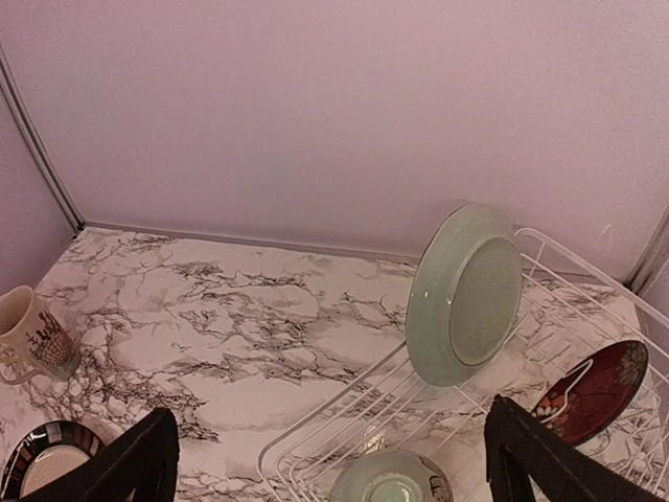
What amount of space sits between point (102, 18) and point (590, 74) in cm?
65.5

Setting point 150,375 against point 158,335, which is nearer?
point 150,375

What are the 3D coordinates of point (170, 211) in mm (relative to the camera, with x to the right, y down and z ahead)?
(-296, -71, 646)

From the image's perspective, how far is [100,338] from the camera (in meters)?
0.49

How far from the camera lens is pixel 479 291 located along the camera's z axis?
325 mm

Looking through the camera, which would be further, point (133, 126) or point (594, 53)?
point (133, 126)

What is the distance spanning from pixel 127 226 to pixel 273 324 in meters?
0.46

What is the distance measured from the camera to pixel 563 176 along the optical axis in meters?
0.39

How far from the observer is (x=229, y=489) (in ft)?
1.06

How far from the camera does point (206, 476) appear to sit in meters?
0.34

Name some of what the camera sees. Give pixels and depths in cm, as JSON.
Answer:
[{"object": "red plate", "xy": [596, 390], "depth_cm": 26.1}, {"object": "small pale-green bowl", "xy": [389, 482], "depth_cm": 24.9}, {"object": "pale-green plate", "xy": [465, 294], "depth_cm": 31.3}]

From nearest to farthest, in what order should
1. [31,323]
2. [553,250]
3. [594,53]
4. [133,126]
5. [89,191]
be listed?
[594,53] < [31,323] < [553,250] < [133,126] < [89,191]

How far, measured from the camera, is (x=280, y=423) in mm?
380

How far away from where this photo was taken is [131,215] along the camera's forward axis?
0.69 meters

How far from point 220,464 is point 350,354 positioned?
0.688 feet

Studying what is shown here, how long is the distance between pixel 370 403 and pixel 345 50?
15.96 inches

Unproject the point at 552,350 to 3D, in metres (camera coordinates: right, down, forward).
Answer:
(0.297, 0.133, 0.395)

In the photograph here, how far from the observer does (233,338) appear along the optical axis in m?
0.47
